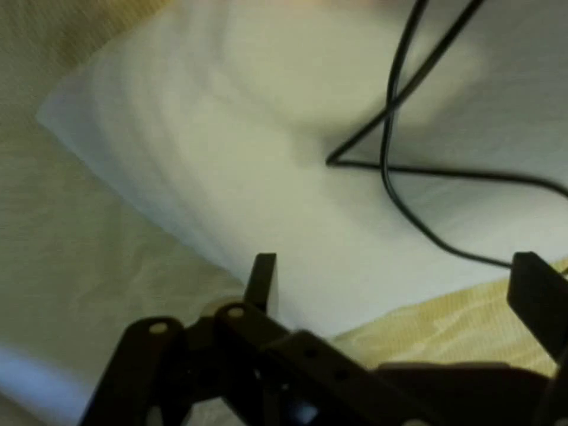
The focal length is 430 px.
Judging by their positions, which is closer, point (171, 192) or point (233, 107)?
point (233, 107)

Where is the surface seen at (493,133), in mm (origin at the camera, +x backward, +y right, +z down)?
(-265, 132, -50)

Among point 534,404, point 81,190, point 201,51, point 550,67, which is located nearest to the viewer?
point 534,404

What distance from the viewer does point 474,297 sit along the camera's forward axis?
0.60 meters

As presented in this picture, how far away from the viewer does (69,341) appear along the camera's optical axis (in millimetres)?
894

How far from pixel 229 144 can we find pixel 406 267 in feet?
0.60

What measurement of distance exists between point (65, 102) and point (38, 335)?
2.162 ft

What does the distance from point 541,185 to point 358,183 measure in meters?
0.12

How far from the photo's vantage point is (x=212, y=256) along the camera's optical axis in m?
0.44

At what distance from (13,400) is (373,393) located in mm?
1314

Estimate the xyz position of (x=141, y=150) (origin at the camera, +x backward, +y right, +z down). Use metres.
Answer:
(-0.371, -0.118, -0.052)

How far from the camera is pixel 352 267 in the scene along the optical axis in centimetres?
38.2

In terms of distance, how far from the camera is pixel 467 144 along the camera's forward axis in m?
0.27

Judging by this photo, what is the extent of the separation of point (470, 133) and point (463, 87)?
0.102 feet

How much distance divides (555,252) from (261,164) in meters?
0.24

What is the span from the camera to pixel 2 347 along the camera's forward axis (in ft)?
3.12

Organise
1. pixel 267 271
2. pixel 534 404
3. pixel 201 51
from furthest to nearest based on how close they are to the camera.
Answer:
pixel 201 51, pixel 267 271, pixel 534 404

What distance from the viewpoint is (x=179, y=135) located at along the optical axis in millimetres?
336

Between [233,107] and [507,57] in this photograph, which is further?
[233,107]

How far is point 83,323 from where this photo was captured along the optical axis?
2.781 ft

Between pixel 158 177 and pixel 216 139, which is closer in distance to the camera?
pixel 216 139

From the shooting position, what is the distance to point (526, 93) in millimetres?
246

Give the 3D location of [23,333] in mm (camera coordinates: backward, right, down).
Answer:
(-903, -515, 241)
